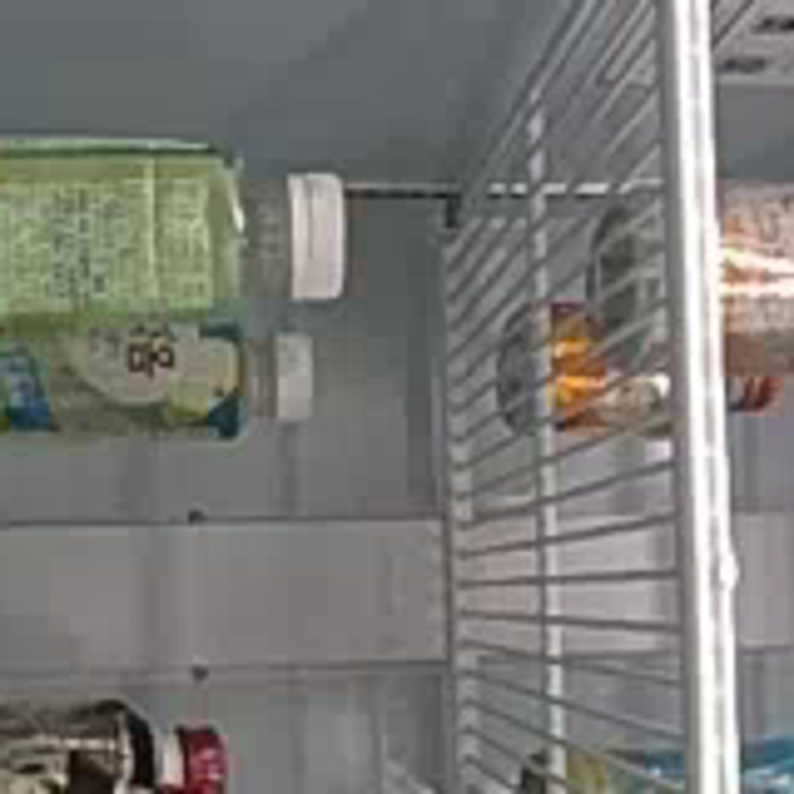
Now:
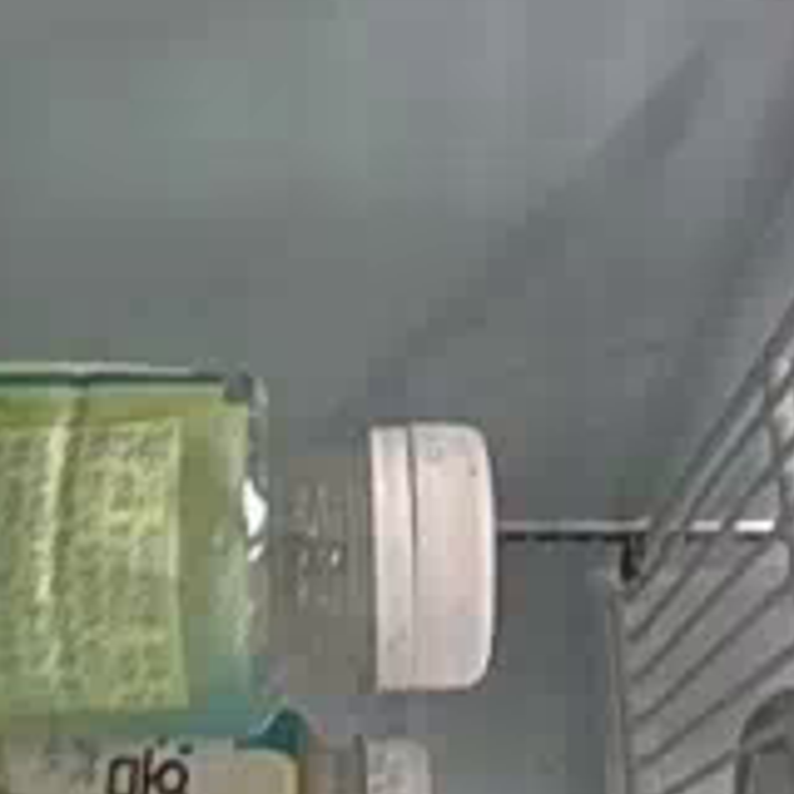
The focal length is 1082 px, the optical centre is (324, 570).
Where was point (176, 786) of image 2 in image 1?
[167, 361]
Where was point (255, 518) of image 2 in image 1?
[240, 224]
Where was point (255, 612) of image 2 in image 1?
[241, 265]
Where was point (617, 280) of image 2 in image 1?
[432, 33]
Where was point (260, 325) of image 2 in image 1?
[198, 55]
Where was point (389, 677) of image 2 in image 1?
[297, 293]
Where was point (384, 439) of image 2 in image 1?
[294, 183]
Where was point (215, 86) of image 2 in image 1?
out of view
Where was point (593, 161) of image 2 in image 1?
out of view
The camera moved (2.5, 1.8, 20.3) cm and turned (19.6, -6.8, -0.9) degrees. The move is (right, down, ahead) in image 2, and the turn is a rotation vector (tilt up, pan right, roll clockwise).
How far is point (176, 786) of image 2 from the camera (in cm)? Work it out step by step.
Same point in image 1: (167, 361)
Lens distortion: small
Corrected for the turn = (167, 361) rotated by (-19.6, 6.8, 0.9) degrees = (299, 734)
Disparity in x = 299 - 176 = 123 px
Pixels from centre = 299 - 324 = -25 px
Depth = (focal length * move right - pixels from centre * move ahead) / disparity = (1082 * 2.5 - (-25) * 20.3) / 123 = (2705 - (-507.5)) / 123 = 3212.5 / 123 = 26.1 cm
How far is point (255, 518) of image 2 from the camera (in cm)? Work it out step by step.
Same point in image 1: (240, 224)
Lens distortion: small
Corrected for the turn = (240, 224) rotated by (-19.6, 6.8, 0.9) degrees = (373, 606)
Disparity in x = 373 - 255 = 118 px
Pixels from centre = 373 - 324 = 49 px
Depth = (focal length * move right - pixels from centre * move ahead) / disparity = (1082 * 2.5 - 49 * 20.3) / 118 = (2705 - 994.7) / 118 = 1710.3 / 118 = 14.5 cm
